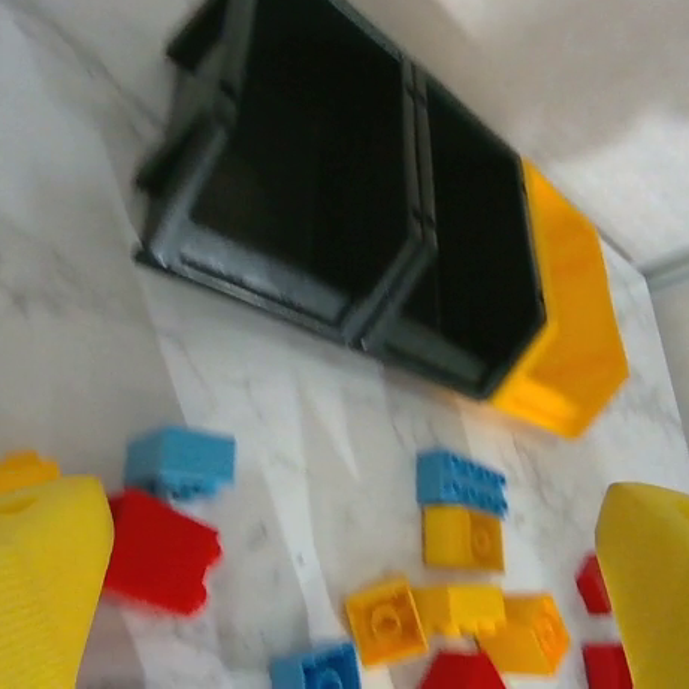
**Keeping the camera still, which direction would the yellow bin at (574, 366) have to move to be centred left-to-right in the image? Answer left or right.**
Left

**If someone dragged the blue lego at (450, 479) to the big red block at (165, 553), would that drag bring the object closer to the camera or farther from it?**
Closer

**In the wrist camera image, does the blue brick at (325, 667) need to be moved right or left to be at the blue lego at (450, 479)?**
Right

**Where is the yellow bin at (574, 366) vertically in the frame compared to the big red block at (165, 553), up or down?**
Up

